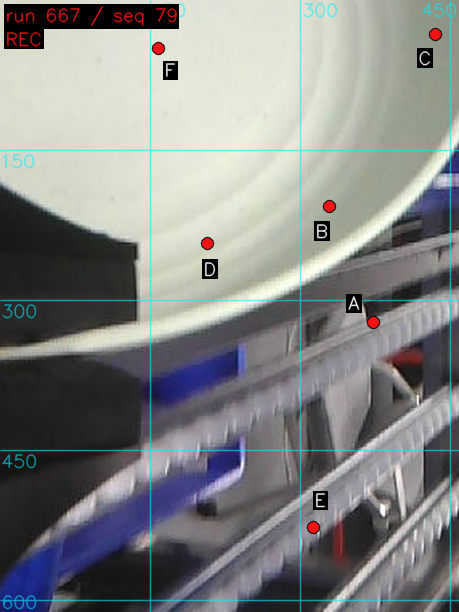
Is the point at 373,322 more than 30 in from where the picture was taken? Yes.
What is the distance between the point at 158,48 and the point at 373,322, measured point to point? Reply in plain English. distance from the point at 158,48 to the point at 373,322 is roughly 34.0 in
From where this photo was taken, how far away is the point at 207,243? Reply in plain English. Along the camera's viewing axis, the point at 207,243 is 6.3 in out.
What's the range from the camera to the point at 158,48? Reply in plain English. In camera coordinates, the point at 158,48 has a depth of 6.8 in.
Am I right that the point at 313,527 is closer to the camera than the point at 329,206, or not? No.
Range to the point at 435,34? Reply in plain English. Measured from the camera, the point at 435,34 is 6.9 in away.
